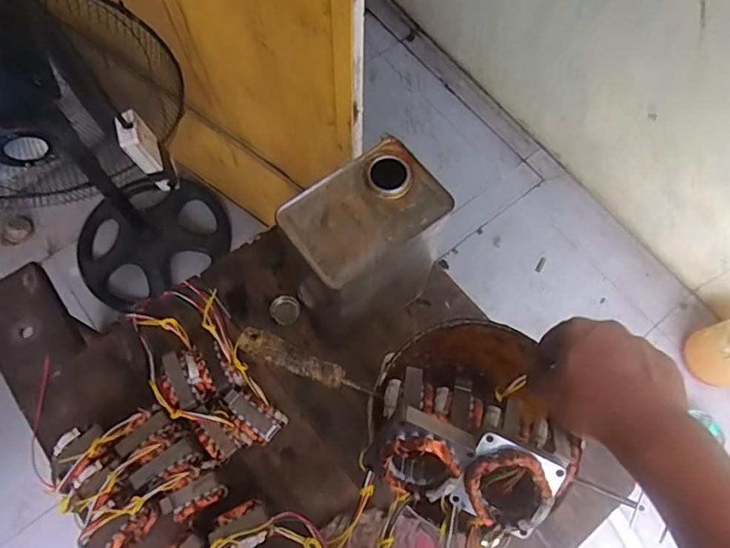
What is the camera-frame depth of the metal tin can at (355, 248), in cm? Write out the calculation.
Opposite edges: (296, 295), (451, 195)
Actual span across the line of sight ≈ 21.6 cm
Span in pixels = sqrt((451 - 296)^2 + (295 - 195)^2) = 184 px
Focal length ≈ 520 px
Depth = focal length * actual span / span in pixels = 520 * 21.6 / 184 = 61.0 cm
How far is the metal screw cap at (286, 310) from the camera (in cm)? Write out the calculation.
Opposite edges: (268, 310), (300, 310)
Actual span across the line of sight ≈ 4.4 cm
Span in pixels = 300 - 268 = 32 px
Depth = focal length * actual span / span in pixels = 520 * 4.4 / 32 = 71.5 cm
